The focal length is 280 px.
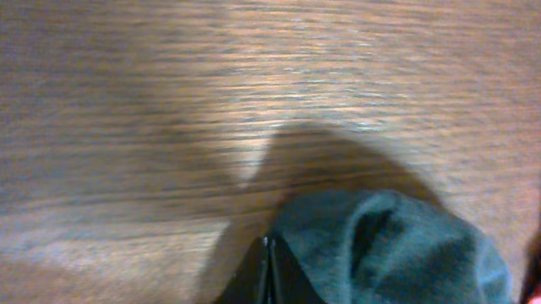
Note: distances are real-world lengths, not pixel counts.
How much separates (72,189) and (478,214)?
174 millimetres

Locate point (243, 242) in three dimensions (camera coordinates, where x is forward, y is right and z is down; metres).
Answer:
(0.110, -0.010, 0.037)

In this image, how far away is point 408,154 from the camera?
0.381ft

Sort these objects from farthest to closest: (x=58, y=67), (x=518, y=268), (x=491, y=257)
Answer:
(x=518, y=268) → (x=491, y=257) → (x=58, y=67)

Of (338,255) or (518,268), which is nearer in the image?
(338,255)

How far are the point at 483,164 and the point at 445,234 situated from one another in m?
0.050

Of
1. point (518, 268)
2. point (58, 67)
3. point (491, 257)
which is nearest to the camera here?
point (58, 67)

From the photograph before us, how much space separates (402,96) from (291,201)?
0.061 m

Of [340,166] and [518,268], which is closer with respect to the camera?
[340,166]

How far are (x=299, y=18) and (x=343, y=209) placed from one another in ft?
0.228

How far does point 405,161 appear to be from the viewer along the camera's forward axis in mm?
116

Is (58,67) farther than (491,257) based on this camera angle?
No

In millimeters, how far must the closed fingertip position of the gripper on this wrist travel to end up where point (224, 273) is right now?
29

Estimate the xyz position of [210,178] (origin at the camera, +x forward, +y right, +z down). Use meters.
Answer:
(0.102, -0.022, 0.010)

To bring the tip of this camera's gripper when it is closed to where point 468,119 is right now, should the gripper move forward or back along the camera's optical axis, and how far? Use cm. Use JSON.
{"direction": "forward", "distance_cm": 2.3}

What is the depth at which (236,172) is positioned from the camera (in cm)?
10.3

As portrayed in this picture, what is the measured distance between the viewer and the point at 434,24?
0.345ft

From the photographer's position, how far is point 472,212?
0.426 ft

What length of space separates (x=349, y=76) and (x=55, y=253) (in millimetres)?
125

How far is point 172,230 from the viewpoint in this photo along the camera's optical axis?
0.340ft

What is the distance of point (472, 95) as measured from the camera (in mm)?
116

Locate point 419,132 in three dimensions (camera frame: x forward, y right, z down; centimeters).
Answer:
(11.5, 6.4, -0.8)

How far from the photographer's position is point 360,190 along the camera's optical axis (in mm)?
115

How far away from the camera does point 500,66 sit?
4.53 inches

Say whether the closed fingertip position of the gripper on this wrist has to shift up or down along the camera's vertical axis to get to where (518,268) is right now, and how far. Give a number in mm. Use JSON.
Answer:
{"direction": "down", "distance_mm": 27}

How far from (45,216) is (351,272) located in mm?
110

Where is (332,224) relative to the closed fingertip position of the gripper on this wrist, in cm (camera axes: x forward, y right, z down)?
(0.3, 2.3, -0.9)
